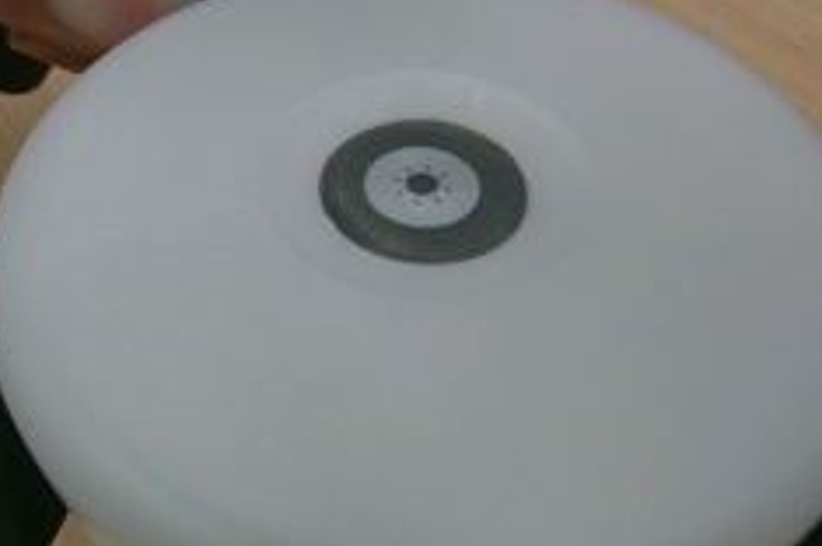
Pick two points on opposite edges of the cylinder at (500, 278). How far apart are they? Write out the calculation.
True size ≈ 7.0 cm
Opposite edges: (101, 545), (774, 96)
Size in the image = sqrt((774 - 101)^2 + (545 - 96)^2) = 809 px
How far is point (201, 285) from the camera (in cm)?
5.9
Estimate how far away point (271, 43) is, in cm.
7.9
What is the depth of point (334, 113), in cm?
7.1
